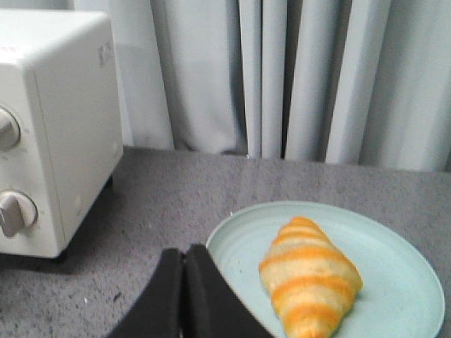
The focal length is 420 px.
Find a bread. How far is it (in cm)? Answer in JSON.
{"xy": [313, 284], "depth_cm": 33.2}
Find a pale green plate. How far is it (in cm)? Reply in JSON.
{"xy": [395, 318], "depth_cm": 34.8}
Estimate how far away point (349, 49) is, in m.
0.53
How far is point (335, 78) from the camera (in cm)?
56.6
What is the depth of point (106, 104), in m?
0.47
